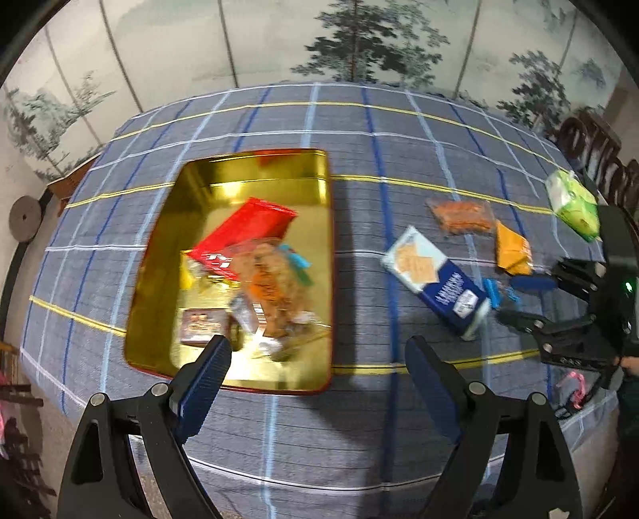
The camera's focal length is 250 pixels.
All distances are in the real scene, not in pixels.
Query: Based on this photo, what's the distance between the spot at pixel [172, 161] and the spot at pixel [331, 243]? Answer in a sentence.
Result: Measured in 3D, the distance from the spot at pixel [172, 161] to the spot at pixel [331, 243] is 32.9 cm.
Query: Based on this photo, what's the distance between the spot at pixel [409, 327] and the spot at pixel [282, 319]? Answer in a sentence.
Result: Measured in 3D, the distance from the spot at pixel [409, 327] to the spot at pixel [282, 319] is 11.8 cm.
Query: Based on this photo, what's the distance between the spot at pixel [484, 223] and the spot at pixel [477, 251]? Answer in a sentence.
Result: Measured in 3D, the distance from the spot at pixel [484, 223] to the spot at pixel [477, 251] is 3.6 cm.
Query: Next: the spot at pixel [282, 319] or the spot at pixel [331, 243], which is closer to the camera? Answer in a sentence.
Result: Between the spot at pixel [282, 319] and the spot at pixel [331, 243], the one that comes first in depth is the spot at pixel [282, 319].
